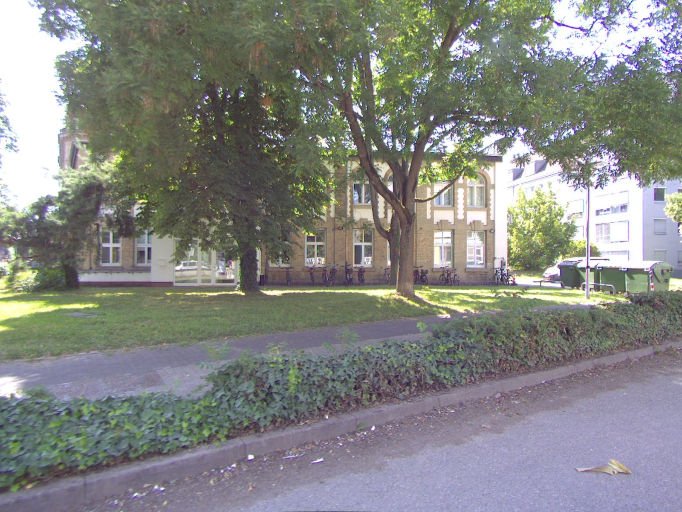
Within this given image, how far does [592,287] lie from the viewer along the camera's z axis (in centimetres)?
1803

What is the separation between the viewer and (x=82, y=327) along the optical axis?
24.5ft

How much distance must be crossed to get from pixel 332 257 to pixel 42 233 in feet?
47.0

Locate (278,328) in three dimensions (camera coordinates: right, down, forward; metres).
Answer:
(-1.15, 1.30, 7.76)

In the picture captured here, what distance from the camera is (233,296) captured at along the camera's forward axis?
44.5ft

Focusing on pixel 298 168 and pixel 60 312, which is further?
pixel 60 312

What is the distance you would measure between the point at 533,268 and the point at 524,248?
221cm

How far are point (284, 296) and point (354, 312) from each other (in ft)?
12.5

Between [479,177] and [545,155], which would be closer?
[545,155]

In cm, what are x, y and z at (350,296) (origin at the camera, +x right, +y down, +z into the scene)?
(27, 115, 1234)

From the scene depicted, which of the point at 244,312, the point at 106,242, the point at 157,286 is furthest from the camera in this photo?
the point at 106,242

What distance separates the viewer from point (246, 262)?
17147 mm

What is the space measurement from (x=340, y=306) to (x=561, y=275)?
1494cm

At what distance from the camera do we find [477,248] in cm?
2702

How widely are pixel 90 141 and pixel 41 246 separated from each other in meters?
8.98

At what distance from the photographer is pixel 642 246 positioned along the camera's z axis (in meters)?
43.8

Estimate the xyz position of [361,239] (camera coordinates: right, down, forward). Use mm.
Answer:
(1432, -1121, 29329)

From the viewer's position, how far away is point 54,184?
15604 mm

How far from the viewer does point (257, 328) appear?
7759 millimetres

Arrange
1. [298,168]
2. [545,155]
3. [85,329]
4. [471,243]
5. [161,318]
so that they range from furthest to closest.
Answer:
[471,243]
[161,318]
[85,329]
[545,155]
[298,168]

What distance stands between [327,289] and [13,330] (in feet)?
32.8

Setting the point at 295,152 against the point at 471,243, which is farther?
the point at 471,243

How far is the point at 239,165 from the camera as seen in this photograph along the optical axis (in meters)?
12.8
